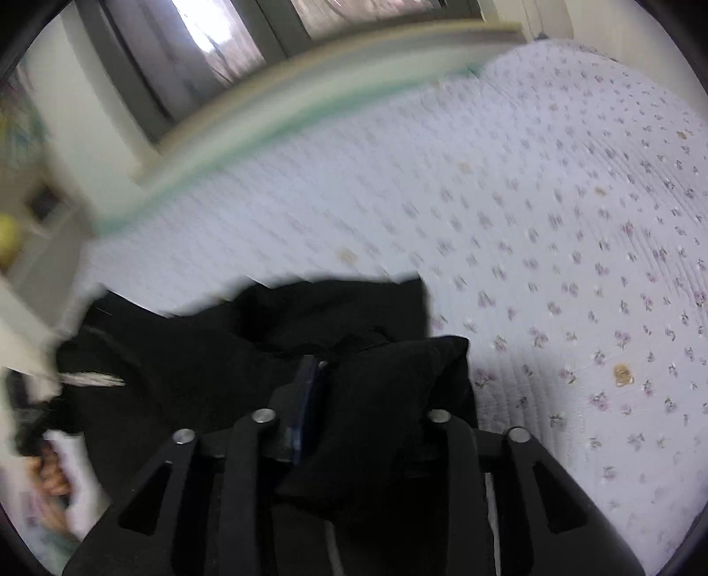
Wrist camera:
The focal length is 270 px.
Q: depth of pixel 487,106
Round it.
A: Approximately 37 centimetres.
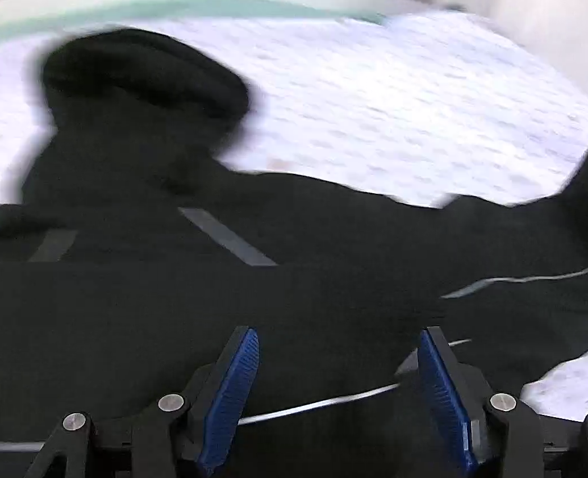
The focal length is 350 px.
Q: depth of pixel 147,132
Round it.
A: Approximately 34 centimetres.
